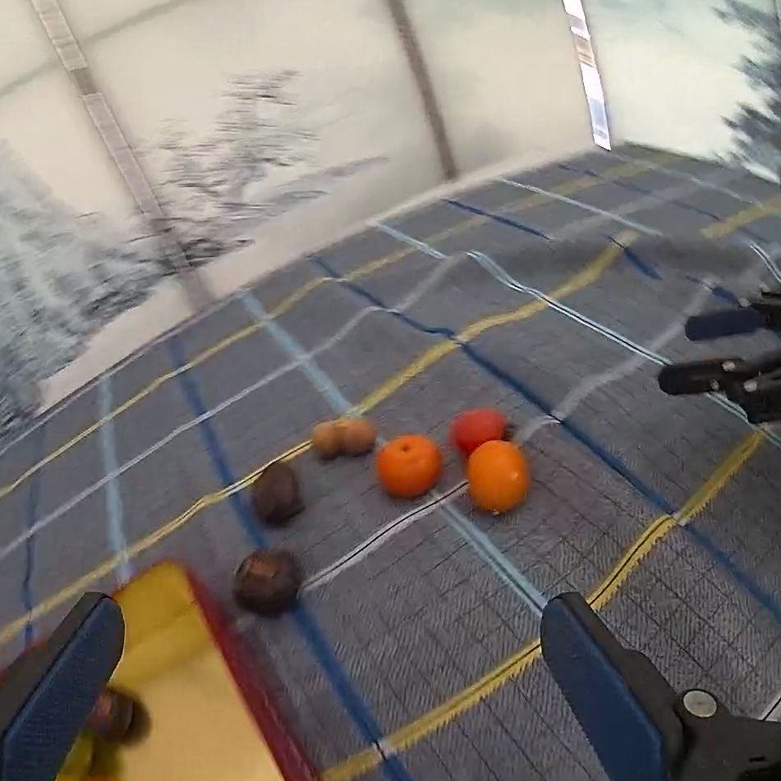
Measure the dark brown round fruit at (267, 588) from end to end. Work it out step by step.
True size ≈ 3.8 cm
Endpoints: (267, 548), (267, 615)
Apparent size = 615 - 548 = 67 px
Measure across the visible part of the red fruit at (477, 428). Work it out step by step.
True size ≈ 3.5 cm
Endpoints: (452, 442), (502, 415)
Apparent size = √((502 - 452)² + (442 - 415)²) = 57 px
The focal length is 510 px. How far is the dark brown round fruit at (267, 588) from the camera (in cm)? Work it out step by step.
Distance from the camera = focal length × true size / apparent size = 510 × 3.8 / 67 = 28.9 cm
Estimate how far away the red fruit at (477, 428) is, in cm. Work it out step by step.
Distance from the camera = focal length × true size / apparent size = 510 × 3.5 / 57 = 31.3 cm
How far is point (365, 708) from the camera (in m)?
0.226
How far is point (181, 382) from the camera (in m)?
0.512
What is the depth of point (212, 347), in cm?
54.1
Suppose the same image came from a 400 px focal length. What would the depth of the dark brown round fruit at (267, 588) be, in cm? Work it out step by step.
Distance from the camera = focal length × true size / apparent size = 400 × 3.8 / 67 = 22.7 cm
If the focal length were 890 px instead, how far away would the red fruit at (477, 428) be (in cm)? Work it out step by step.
Distance from the camera = focal length × true size / apparent size = 890 × 3.5 / 57 = 54.6 cm
